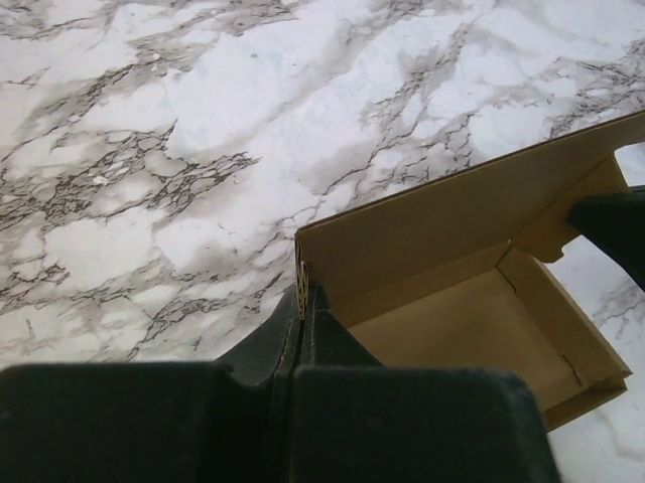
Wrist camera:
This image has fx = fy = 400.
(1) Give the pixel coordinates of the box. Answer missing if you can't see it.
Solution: (474, 262)
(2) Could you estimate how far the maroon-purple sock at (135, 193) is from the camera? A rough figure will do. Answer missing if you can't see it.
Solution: missing
